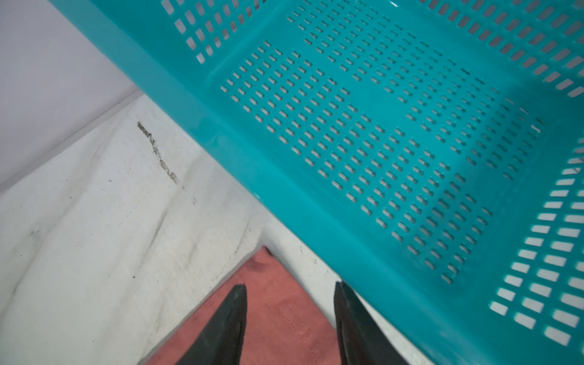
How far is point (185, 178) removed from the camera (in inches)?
7.31

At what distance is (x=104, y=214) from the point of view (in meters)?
0.181

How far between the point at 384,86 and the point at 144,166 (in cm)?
23.6

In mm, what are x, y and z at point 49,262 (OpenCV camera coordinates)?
(-203, 66, 173)

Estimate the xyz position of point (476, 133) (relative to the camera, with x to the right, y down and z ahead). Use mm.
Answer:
(168, -38, 182)

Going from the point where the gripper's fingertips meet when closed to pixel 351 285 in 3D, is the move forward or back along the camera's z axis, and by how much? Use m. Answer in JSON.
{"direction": "back", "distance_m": 0.019}

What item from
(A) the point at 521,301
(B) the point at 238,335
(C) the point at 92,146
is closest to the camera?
(B) the point at 238,335

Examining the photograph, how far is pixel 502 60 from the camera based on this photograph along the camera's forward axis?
188mm

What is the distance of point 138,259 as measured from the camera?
6.75 inches

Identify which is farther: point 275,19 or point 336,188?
point 275,19

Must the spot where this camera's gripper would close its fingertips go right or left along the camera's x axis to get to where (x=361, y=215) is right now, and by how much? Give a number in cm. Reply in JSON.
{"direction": "right", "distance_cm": 6.0}

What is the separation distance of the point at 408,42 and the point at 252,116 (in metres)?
0.172

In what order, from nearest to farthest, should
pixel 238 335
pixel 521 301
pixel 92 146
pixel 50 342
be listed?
pixel 238 335 → pixel 521 301 → pixel 50 342 → pixel 92 146

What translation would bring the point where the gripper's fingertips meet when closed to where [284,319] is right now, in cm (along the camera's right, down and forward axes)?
(-0.4, 5.0, 6.3)

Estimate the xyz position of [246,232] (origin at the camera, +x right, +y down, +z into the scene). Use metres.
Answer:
(-0.035, 0.042, 0.174)

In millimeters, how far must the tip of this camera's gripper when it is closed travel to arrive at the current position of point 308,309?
79

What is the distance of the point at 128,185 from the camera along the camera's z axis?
186 mm

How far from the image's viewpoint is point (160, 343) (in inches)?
6.20

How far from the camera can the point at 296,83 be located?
196 millimetres

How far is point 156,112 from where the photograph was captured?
0.201m

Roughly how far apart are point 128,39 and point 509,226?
0.916ft

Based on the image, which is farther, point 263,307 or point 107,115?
point 107,115

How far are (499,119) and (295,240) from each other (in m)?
0.210

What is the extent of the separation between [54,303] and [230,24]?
270mm

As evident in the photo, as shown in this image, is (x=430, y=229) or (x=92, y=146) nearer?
(x=430, y=229)

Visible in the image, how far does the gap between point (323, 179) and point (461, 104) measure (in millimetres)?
146

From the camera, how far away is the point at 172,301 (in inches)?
6.45
